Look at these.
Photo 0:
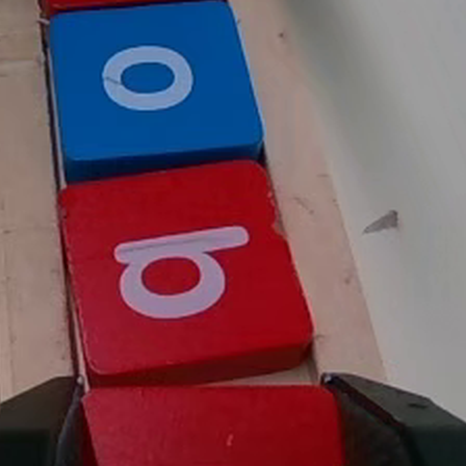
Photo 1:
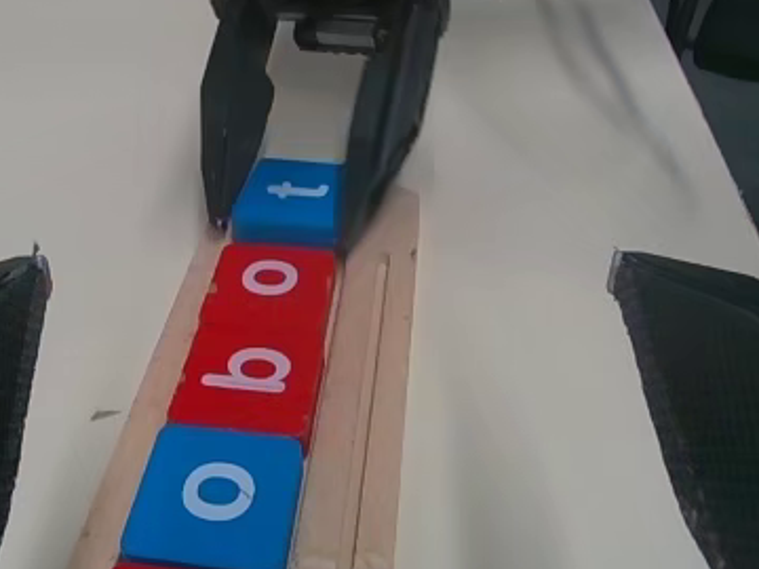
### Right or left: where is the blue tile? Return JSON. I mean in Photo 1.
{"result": "left"}

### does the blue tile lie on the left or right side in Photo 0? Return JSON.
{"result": "left"}

